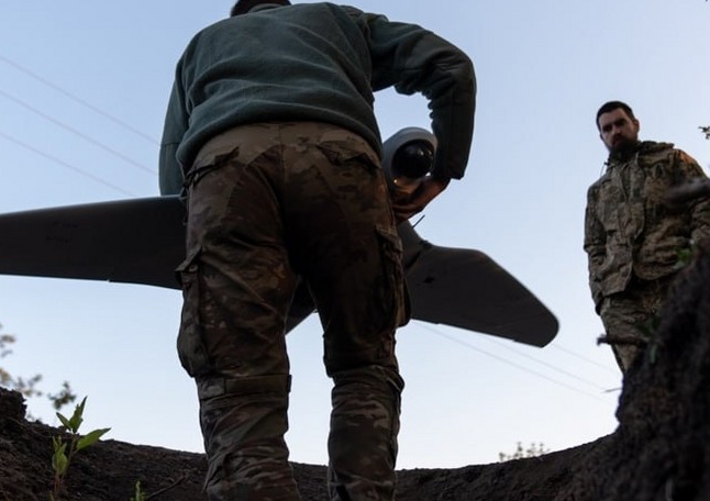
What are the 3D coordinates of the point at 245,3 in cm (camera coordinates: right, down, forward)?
(-42, -95, 364)

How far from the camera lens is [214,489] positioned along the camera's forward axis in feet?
8.09

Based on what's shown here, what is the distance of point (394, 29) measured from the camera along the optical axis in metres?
3.39

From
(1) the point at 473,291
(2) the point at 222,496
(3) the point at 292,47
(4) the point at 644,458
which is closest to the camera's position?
(4) the point at 644,458

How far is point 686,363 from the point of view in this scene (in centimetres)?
168

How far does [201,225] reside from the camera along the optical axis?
8.90ft

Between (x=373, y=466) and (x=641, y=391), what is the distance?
3.17 feet

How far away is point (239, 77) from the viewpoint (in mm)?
3017

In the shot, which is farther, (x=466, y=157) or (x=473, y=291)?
(x=473, y=291)

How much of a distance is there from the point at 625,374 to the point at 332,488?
2.97 ft

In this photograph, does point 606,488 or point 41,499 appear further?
point 41,499

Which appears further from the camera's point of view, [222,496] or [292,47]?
[292,47]

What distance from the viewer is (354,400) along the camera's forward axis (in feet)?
8.91

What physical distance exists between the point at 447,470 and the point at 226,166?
2.27 metres

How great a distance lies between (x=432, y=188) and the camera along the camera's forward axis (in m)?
3.47

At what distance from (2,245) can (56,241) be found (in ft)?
0.73

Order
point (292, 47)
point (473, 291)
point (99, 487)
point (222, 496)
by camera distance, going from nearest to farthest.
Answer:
1. point (222, 496)
2. point (292, 47)
3. point (99, 487)
4. point (473, 291)

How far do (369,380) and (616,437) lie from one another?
0.94 meters

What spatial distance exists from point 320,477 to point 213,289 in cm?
201

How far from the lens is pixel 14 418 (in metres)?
3.80

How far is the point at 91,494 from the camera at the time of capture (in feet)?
11.9

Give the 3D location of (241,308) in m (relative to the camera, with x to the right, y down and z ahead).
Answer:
(-0.31, 0.16, 2.60)

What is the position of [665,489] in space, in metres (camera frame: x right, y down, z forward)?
(0.49, 0.38, 1.51)
